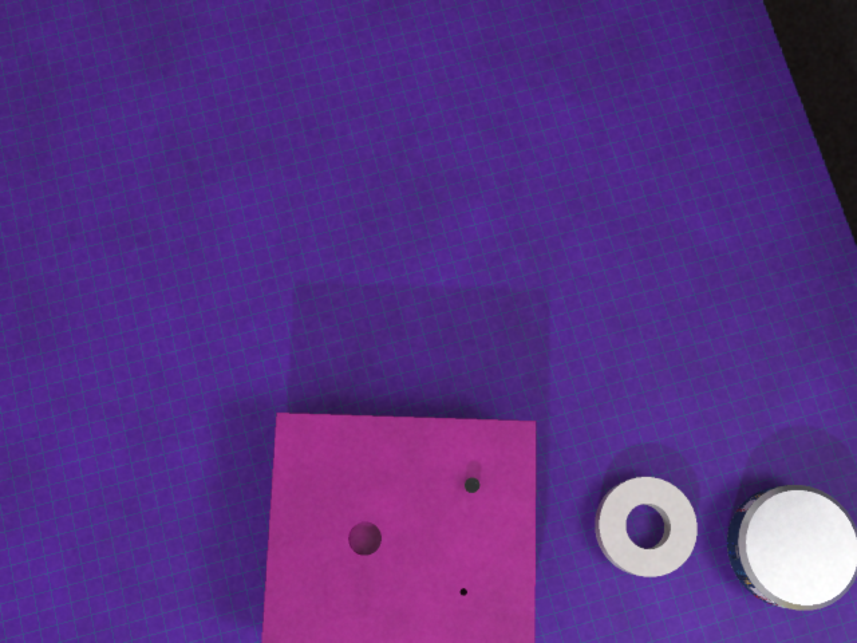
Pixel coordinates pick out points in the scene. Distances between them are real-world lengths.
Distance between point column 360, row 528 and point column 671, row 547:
22 cm
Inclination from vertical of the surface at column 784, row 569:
90 deg
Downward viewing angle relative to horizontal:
77 deg
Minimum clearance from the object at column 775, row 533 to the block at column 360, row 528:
14 cm
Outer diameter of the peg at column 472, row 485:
1 cm
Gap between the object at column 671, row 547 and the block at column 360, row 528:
5 cm
